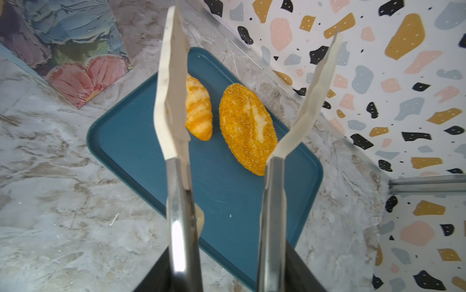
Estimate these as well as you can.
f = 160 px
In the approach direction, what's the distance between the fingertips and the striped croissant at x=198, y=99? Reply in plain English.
To be level with the striped croissant at x=198, y=99, the gripper must still advance 8.1 inches.
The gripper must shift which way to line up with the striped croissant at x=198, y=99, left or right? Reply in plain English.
With the gripper as reference, the striped croissant at x=198, y=99 sits to the left.
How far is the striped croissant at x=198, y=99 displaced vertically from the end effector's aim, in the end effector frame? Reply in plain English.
The up/down offset of the striped croissant at x=198, y=99 from the tool axis, in the gripper frame, is 1.1 inches up.
